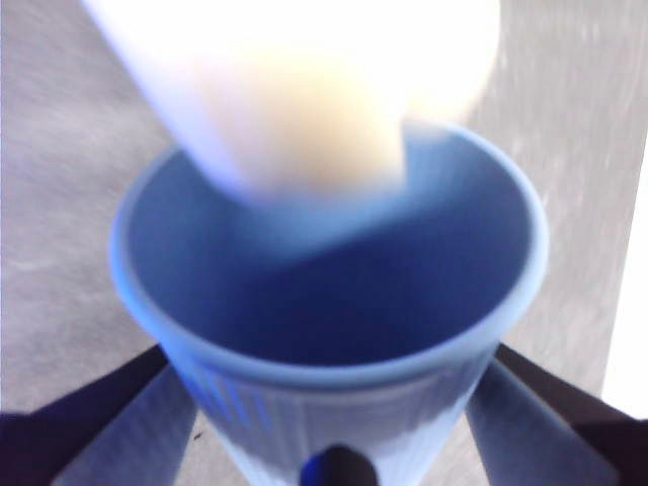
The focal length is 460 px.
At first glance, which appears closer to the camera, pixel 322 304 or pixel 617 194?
pixel 322 304

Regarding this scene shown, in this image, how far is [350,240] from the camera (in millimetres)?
129

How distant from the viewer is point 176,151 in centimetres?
9.5

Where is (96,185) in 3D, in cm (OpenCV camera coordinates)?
(-9.0, -2.1, 17.6)

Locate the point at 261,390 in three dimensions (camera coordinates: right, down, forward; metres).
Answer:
(-0.010, 0.020, 0.062)

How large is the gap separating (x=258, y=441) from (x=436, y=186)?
68 millimetres

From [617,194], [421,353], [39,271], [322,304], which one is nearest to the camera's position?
[421,353]

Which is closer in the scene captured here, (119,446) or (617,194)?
(119,446)

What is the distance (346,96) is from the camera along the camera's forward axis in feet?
0.36

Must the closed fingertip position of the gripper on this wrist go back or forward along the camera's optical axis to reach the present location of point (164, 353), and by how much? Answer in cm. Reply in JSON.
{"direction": "back", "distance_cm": 3.0}

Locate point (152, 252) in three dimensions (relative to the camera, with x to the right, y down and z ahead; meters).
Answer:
(-0.034, 0.002, 0.087)

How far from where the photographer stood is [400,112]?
108mm

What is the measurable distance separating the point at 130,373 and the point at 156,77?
0.13 metres

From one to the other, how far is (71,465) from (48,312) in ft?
0.43

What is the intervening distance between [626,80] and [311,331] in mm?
544

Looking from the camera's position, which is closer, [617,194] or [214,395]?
[214,395]

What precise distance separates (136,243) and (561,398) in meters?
0.08

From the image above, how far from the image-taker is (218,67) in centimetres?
12.3

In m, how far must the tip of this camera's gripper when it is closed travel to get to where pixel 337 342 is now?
0.02

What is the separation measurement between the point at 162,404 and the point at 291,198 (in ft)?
0.19

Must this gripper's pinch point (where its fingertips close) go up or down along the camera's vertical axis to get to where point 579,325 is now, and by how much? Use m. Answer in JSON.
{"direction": "down", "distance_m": 0.087}

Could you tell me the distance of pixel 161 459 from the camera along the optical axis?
0.315 feet

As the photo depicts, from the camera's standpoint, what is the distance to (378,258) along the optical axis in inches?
5.12

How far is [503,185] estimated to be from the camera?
0.09 meters

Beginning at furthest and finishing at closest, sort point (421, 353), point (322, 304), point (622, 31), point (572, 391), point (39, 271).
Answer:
1. point (622, 31)
2. point (39, 271)
3. point (322, 304)
4. point (572, 391)
5. point (421, 353)

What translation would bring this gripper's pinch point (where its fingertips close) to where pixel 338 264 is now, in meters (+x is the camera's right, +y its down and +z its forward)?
(0.002, -0.019, 0.000)

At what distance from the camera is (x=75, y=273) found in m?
0.18
